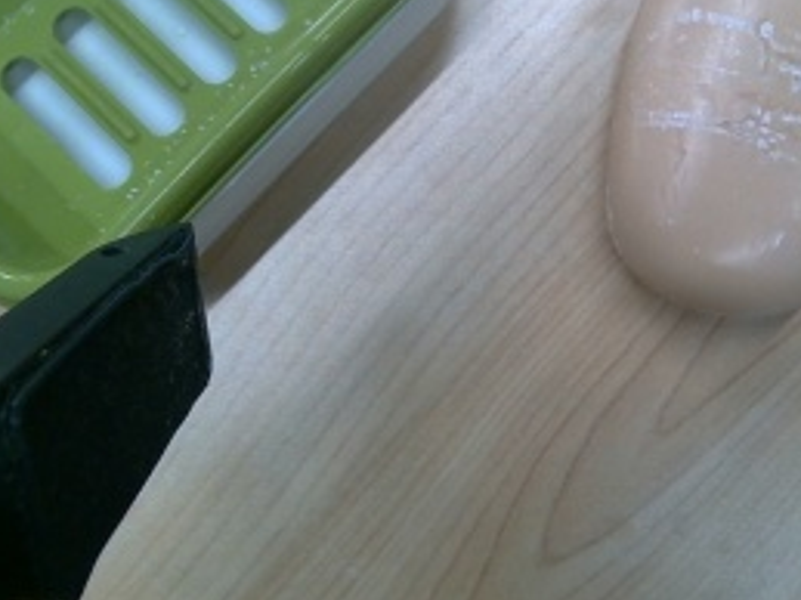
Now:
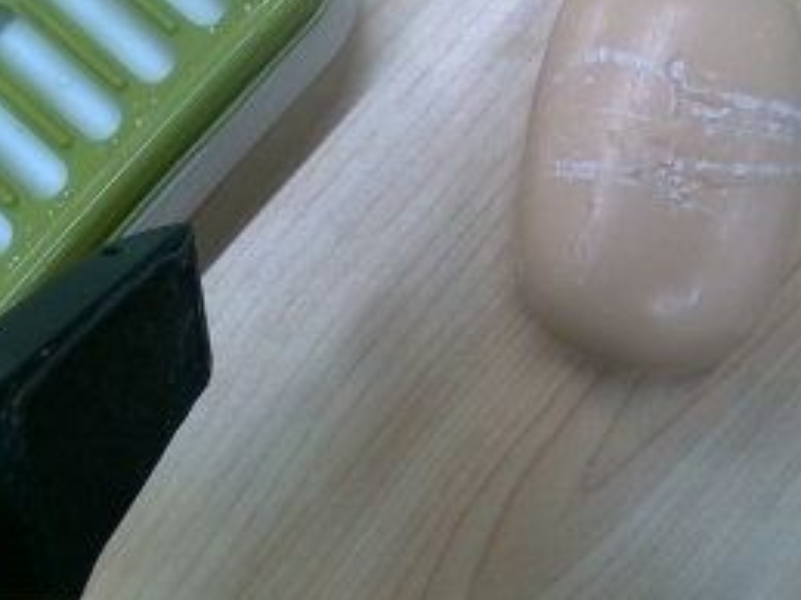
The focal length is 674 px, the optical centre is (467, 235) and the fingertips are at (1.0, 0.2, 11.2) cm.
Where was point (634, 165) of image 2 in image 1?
[724, 116]
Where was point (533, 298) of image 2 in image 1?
[620, 241]
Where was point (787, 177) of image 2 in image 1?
out of view
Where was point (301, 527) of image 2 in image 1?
[387, 457]
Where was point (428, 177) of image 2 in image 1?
[517, 133]
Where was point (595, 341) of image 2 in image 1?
[678, 286]
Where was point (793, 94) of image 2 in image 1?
out of view
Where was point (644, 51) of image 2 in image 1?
[735, 12]
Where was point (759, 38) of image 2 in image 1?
out of view
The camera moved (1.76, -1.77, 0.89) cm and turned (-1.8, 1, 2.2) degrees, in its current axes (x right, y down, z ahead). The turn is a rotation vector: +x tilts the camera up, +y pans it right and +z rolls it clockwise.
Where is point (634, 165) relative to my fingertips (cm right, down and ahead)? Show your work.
In image 1: (724, 116)
Lens distortion: small
Without the rotation = (724, 116) rotated by (1.8, -1, -2.2) degrees = (707, 85)
Shift in y = 85 − 165 = -80 px
Pixels from centre = 85 − 235 = -150 px
Depth = (focal length × move down − pixels from centre × move ahead) / shift = (674 × (-1.77) − (-150) × 0.89) / (-80) = (-1192.98 − (-133.5)) / (-80) = -1059.48 / (-80) = 13.2 cm
Right of the camera = (x − centre x) × depth / focal length = (634 − 467) × 13.2 / 674 = 3.3 cm
Down from the camera = (y − centre y) × depth / focal length = (165 − 235) × 13.2 / 674 = -1.4 cm
From the fingertips = (right, down, depth) − fingertips = (3.3, -1.4, 13.2) − (1.0, 0.2, 11.2) = (2.3, -1.6, 2.0) cm
Is that point where the fingertips would close? no
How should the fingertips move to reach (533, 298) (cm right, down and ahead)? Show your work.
In image 1: (620, 241)
Lens distortion: small
Without the rotation = (620, 241) rotated by (1.8, -1, -2.2) degrees = (607, 214)
Shift in y = 214 − 298 = -84 px
Pixels from centre = 214 − 235 = -21 px
Depth = (focal length × move down − pixels from centre × move ahead) / shift = (674 × (-1.77) − (-21) × 0.89) / (-84) = (-1192.98 − (-18.69)) / (-84) = -1174.29 / (-84) = 14.0 cm
Right of the camera = (x − centre x) × depth / focal length = (533 − 467) × 14.0 / 674 = 1.4 cm
Down from the camera = (y − centre y) × depth / focal length = (298 − 235) × 14.0 / 674 = 1.3 cm
From the fingertips = (right, down, depth) − fingertips = (1.4, 1.3, 14.0) − (1.0, 0.2, 11.2) = (0.4, 1.1, 2.8) cm
Is that point where the fingertips would close? no
